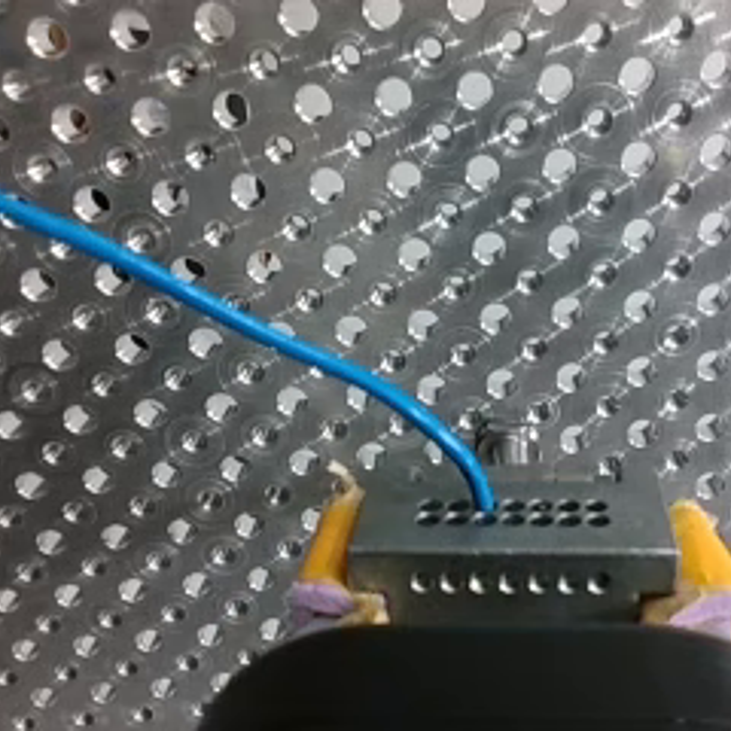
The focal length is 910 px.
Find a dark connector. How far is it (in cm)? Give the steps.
Pixel: (510, 540)
Edge pixels: (350, 537), (675, 563)
Size in the image = √((675 - 350)² + (563 - 537)²) = 326 px
True size ≈ 4.7 cm
Depth = focal length × true size / size in the image = 910 × 4.7 / 326 = 13.1 cm
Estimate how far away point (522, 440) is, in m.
0.26
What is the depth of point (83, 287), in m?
0.24
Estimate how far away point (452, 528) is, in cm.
13.6
